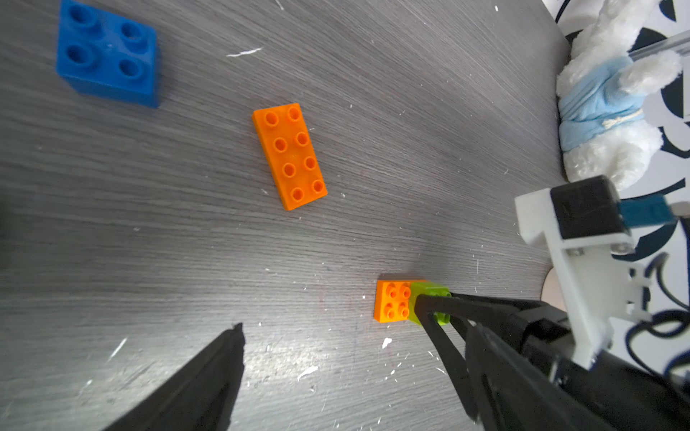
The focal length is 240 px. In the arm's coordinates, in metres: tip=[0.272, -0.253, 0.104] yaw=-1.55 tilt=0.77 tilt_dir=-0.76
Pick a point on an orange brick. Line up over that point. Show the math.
Orange brick: pixel (279, 123)
Where the gripper would land: (279, 291)
Error right in the picture ~ -0.006 m
Error up in the picture ~ 0.106 m
Picture right, in the arm's axes = (cos(yaw), sin(yaw)) = (cos(-1.55), sin(-1.55)) = (0.021, -1.000)
Picture up, in the arm's axes = (-sin(yaw), cos(yaw)) = (1.000, 0.021)
Move = error right * picture right + error up * picture up = -0.006 * (0.021, -1.000) + 0.106 * (1.000, 0.021) = (0.106, 0.008) m
New position = tip + move = (0.272, -0.253) + (0.106, 0.008) = (0.378, -0.245) m
Length of the move = sqrt(0.106**2 + 0.008**2) = 0.106 m
Lined up before the move (within 0.02 m)? 0.106 >= 0.02, so no
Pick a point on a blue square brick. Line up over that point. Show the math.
Blue square brick: pixel (106, 65)
Where the gripper would land: (279, 291)
Error right in the picture ~ -0.087 m
Error up in the picture ~ 0.112 m
Picture right, in the arm's axes = (cos(yaw), sin(yaw)) = (cos(-1.55), sin(-1.55)) = (0.021, -1.000)
Picture up, in the arm's axes = (-sin(yaw), cos(yaw)) = (1.000, 0.021)
Move = error right * picture right + error up * picture up = -0.087 * (0.021, -1.000) + 0.112 * (1.000, 0.021) = (0.110, 0.089) m
New position = tip + move = (0.272, -0.253) + (0.110, 0.089) = (0.382, -0.164) m
Length of the move = sqrt(0.110**2 + 0.089**2) = 0.141 m
Lined up before the move (within 0.02 m)? 0.141 >= 0.02, so no
